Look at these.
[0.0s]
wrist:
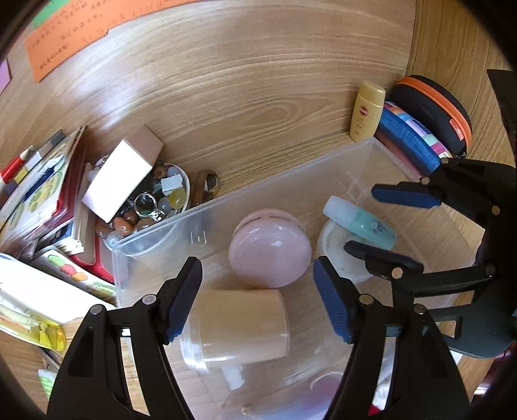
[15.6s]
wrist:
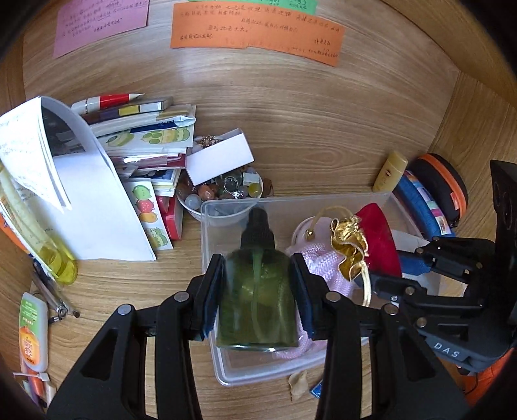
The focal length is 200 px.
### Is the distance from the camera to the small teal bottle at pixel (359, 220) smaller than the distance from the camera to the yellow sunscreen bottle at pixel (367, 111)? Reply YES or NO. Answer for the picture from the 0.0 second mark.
YES

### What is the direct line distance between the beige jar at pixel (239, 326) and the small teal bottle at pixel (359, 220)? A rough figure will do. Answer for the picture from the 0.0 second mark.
About 0.12 m

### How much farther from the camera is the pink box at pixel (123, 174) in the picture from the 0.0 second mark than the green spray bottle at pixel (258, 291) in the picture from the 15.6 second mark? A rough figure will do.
0.04 m

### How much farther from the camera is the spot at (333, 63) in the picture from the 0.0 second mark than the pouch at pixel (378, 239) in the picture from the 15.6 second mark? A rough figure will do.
0.07 m

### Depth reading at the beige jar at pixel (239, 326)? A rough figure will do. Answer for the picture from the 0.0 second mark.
About 0.10 m

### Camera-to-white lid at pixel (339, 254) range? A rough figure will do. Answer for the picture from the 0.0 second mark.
About 0.15 m

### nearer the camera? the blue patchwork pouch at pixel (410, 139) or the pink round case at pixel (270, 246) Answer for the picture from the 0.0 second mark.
The pink round case

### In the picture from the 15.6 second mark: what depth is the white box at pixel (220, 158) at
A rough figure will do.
About 0.20 m

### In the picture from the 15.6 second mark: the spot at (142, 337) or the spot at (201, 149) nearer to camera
The spot at (142, 337)

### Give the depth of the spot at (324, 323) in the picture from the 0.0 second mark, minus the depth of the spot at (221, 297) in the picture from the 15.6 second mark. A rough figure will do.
0.06 m

